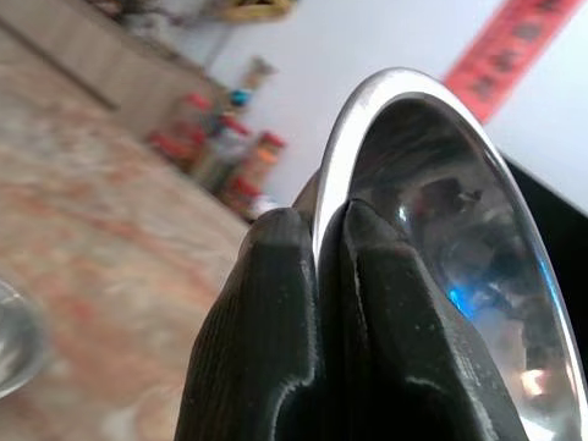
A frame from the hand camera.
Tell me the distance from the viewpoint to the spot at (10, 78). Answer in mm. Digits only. 961
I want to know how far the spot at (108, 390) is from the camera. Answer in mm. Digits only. 405
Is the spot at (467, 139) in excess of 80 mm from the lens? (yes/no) yes
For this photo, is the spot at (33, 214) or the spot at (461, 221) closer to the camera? spot at (461, 221)
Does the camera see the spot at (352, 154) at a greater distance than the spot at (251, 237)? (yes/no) yes
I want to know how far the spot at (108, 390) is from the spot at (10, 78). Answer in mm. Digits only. 816
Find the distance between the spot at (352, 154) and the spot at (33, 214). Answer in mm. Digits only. 568
